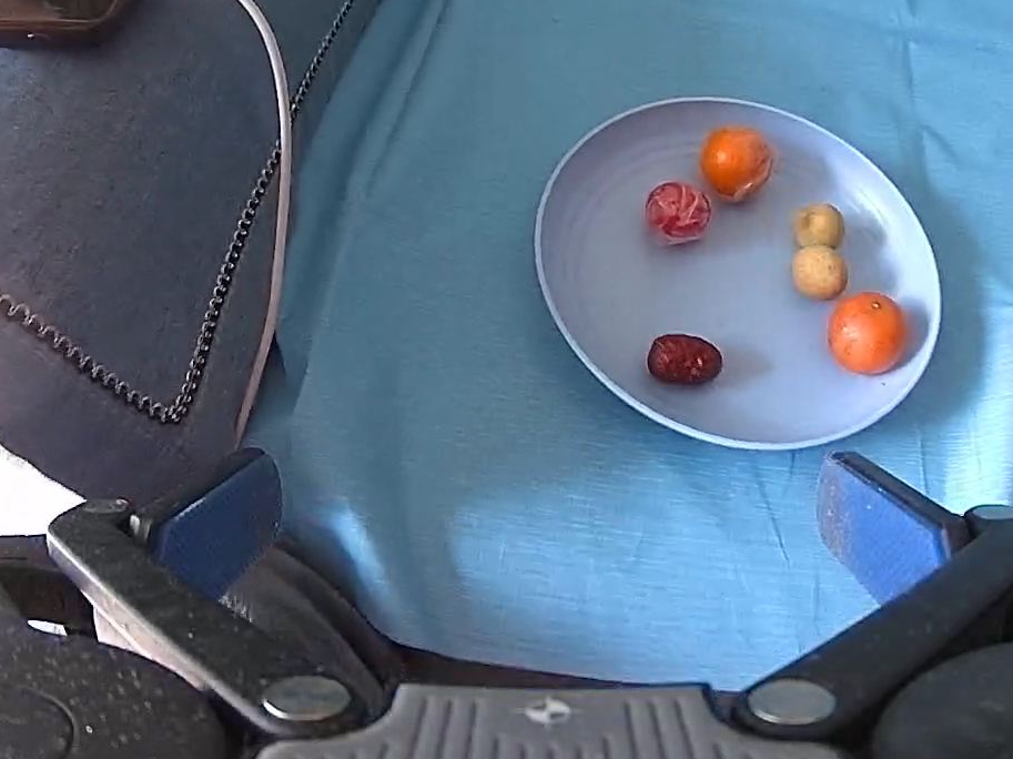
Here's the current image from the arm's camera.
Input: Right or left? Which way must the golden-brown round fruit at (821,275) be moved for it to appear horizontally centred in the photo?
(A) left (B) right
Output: A
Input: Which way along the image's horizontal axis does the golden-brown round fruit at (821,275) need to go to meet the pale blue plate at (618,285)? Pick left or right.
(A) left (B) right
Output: A
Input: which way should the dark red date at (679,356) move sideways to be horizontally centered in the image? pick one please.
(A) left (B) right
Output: A
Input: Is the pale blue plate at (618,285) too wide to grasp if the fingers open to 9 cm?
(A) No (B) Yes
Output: B
